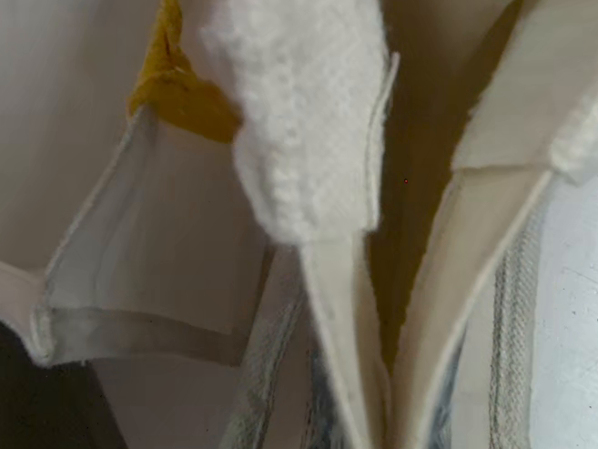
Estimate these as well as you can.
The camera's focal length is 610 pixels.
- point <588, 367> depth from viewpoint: 13.9 inches.
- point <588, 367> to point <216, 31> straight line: 13.8 inches.
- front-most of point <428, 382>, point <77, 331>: Point <428, 382>.
